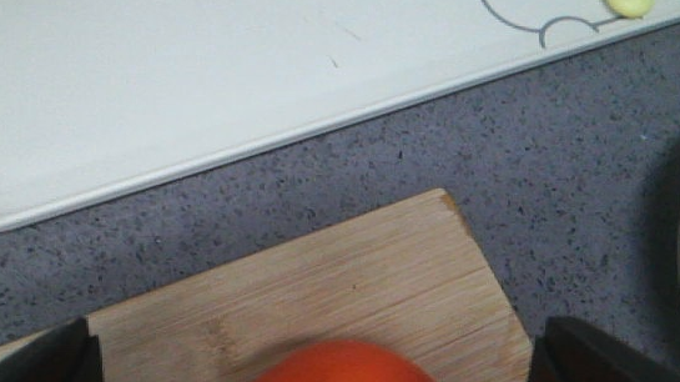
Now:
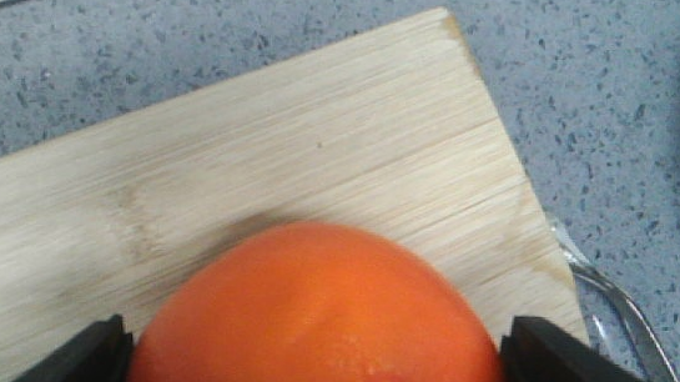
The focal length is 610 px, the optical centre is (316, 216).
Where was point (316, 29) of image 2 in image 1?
[349, 203]
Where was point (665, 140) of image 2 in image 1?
[627, 282]
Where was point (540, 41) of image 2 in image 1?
[520, 209]
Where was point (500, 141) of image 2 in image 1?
[491, 283]
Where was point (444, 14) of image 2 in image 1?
[443, 192]
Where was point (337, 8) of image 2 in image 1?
[365, 188]
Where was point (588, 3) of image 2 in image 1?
[554, 180]
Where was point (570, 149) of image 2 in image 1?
[550, 289]
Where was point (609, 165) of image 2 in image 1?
[583, 302]
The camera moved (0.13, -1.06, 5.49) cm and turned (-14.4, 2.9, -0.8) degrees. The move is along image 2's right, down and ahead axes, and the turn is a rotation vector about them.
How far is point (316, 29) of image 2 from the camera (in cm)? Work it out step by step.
In image 1: (349, 203)
Lens distortion: small
Without the rotation = (349, 203) rotated by (14.4, -2.9, 0.8) degrees = (320, 46)
Parallax in y = 46 - 29 = 17 px
Pixels from centre = 46 - 216 = -170 px
Depth = (focal length * move down - pixels from centre * move ahead) / parallax = (610 * (-1.06) - (-170) * 5.49) / 17 = (-646.6 - (-933.3)) / 17 = 286.7 / 17 = 16.9 cm
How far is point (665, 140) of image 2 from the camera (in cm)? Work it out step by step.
In image 1: (627, 282)
Lens distortion: small
Without the rotation = (627, 282) rotated by (14.4, -2.9, 0.8) degrees = (590, 132)
Parallax in x = 590 - 665 = -75 px
Pixels from centre = 590 - 316 = 274 px
Depth = (focal length * move right - pixels from centre * move ahead) / parallax = (610 * 0.13 - 274 * 5.49) / (-75) = (79.3 - 1504.26) / (-75) = -1424.96 / (-75) = 19.0 cm
